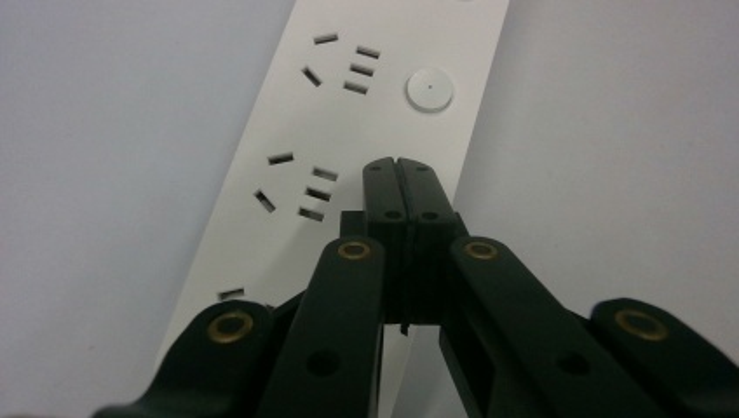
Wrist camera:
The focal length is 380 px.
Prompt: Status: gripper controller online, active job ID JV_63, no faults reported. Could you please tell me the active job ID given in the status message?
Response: The job ID is JV_63.

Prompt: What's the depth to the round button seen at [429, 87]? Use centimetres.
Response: 11.7 centimeters

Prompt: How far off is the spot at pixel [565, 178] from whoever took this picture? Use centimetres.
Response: 14.3 centimeters

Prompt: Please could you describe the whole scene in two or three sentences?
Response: A white power strip lies diagonally on a plain, pale surface, with groups of dark slots along it and a round white button near one edge. A black gripper with brass-coloured rings at its joints reaches in from the bottom of the view, its fingers closed together. Nothing else is clearly visible on the surface.

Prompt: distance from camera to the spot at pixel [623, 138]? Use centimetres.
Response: 14.6 centimeters

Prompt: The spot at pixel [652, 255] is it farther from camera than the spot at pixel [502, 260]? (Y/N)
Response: Y

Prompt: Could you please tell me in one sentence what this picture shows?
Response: A closed black robotic gripper is held over a white power strip with several sets of socket slots and a round white button.

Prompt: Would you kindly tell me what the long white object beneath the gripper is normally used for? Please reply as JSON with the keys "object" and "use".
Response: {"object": "power strip", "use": "supplying electricity to several plugged-in devices"}

